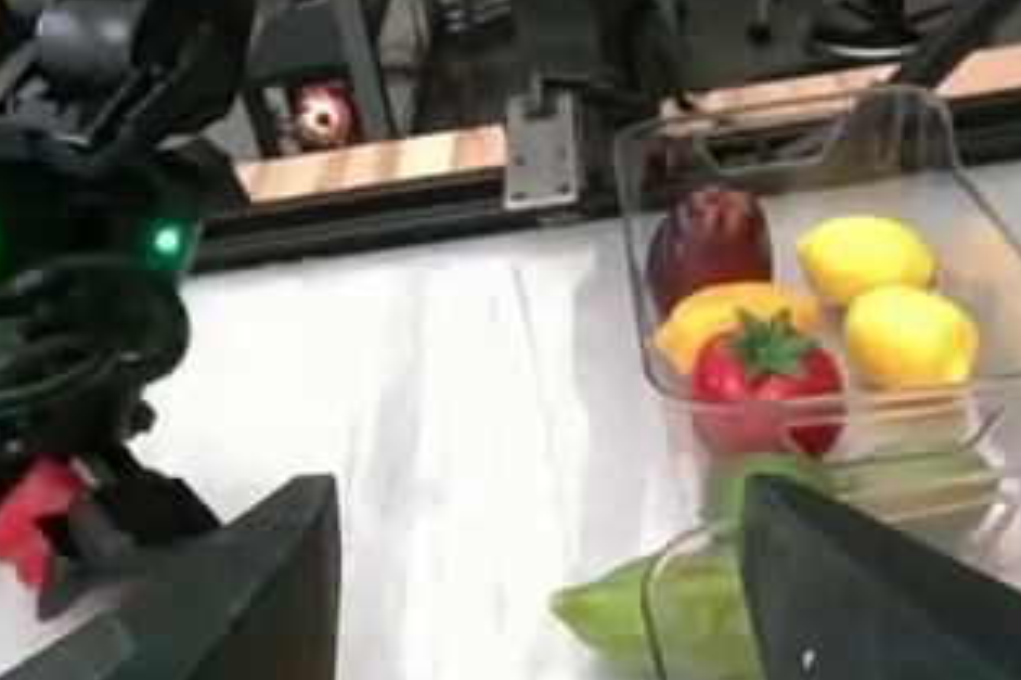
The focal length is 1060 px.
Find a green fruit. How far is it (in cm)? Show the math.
Position in the image: (921, 486)
Edge pixels: (866, 456), (994, 520)
Size in pixels = sqrt((994 - 866)^2 + (520 - 456)^2) = 143 px
Physical size ≈ 5.7 cm
Depth = focal length * physical size / size in pixels = 1060 * 5.7 / 143 = 42.3 cm
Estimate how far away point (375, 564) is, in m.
0.49
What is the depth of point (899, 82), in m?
0.65
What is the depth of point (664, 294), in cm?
57.2
